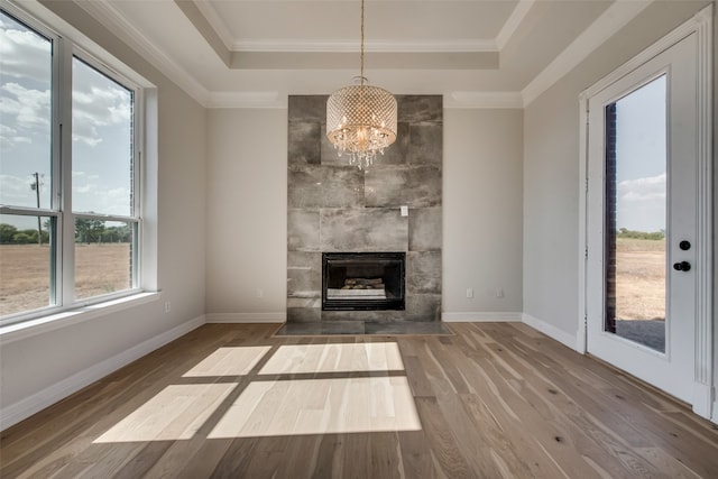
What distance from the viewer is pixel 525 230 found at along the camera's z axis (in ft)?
12.3

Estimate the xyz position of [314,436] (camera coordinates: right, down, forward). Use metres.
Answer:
(-0.24, 1.06, 1.59)

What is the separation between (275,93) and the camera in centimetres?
372

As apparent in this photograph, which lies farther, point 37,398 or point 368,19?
point 368,19

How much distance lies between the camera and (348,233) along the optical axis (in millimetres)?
3787

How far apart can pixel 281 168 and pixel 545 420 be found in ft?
11.6

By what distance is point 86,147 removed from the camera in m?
2.31

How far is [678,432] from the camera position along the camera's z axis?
164cm

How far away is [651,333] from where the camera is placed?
7.12ft

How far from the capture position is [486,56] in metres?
3.22

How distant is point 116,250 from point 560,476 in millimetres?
3421

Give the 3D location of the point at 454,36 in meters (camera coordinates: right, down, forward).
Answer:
(0.99, -2.10, 3.08)

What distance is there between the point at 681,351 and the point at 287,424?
2519mm

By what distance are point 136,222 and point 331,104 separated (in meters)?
2.14

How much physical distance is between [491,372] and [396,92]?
326 cm

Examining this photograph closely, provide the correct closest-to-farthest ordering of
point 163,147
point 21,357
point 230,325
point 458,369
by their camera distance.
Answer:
point 21,357 → point 458,369 → point 163,147 → point 230,325

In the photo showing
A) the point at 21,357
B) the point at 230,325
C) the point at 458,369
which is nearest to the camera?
the point at 21,357

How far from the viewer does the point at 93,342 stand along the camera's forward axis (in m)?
2.19

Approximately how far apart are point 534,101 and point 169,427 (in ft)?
15.1

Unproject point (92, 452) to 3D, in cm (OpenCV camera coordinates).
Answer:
(-132, 106, 148)

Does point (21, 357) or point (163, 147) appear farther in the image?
point (163, 147)

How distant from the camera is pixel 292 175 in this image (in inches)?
149

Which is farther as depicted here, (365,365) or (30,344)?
(365,365)
